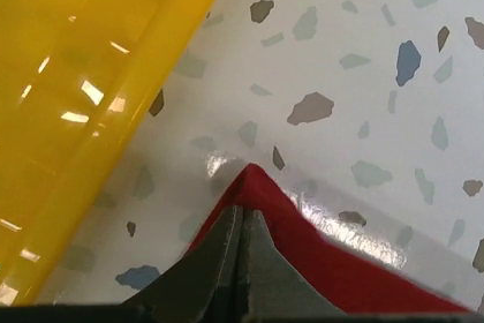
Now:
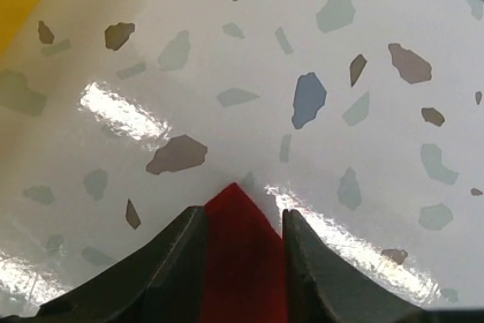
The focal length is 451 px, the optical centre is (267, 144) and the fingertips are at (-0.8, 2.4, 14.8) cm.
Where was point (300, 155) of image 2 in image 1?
[403, 107]
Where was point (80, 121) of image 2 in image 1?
[233, 82]
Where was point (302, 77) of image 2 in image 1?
[402, 45]
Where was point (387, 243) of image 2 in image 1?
[468, 176]
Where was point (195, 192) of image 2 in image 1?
[325, 139]
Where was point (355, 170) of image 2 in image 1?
[443, 118]
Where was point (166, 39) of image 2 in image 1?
[299, 14]
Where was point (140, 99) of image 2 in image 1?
[279, 63]
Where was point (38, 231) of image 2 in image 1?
[204, 175]
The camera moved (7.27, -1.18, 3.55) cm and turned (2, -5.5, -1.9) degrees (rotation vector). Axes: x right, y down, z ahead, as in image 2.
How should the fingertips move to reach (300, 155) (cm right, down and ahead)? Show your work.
Same point in image 1: (403, 107)
Lens distortion: small
Without the rotation = (403, 107) rotated by (-2, 5.5, 1.9) degrees = (452, 127)
Parallax in x = 452 - 300 = 152 px
Pixels from centre = 452 - 267 = 185 px
Depth = (focal length * move right - pixels from centre * move ahead) / parallax = (451 * 7.27 - 185 * 3.55) / 152 = (3278.77 - 656.75) / 152 = 2622.02 / 152 = 17.3 cm
Right of the camera = (x - centre x) * depth / focal length = (300 - 267) * 17.3 / 451 = 1.3 cm
Down from the camera = (y - centre y) * depth / focal length = (155 - 144) * 17.3 / 451 = 0.4 cm
From the fingertips = (right, down, depth) - fingertips = (1.3, 0.4, 17.3) - (-0.8, 2.4, 14.8) = (2.1, -2.0, 2.5) cm
Between the fingers? no
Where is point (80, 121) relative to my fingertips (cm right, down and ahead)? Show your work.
Same point in image 1: (233, 82)
Lens distortion: small
Without the rotation = (233, 82) rotated by (-2, 5.5, 1.9) degrees = (278, 98)
Parallax in x = 278 - 80 = 198 px
Pixels from centre = 278 - 267 = 11 px
Depth = (focal length * move right - pixels from centre * move ahead) / parallax = (451 * 7.27 - 11 * 3.55) / 198 = (3278.77 - 39.05) / 198 = 3239.72 / 198 = 16.4 cm
Right of the camera = (x - centre x) * depth / focal length = (80 - 267) * 16.4 / 451 = -6.8 cm
Down from the camera = (y - centre y) * depth / focal length = (121 - 144) * 16.4 / 451 = -0.8 cm
From the fingertips = (right, down, depth) - fingertips = (-6.8, -0.8, 16.4) - (-0.8, 2.4, 14.8) = (-6.0, -3.2, 1.6) cm
Between the fingers? no
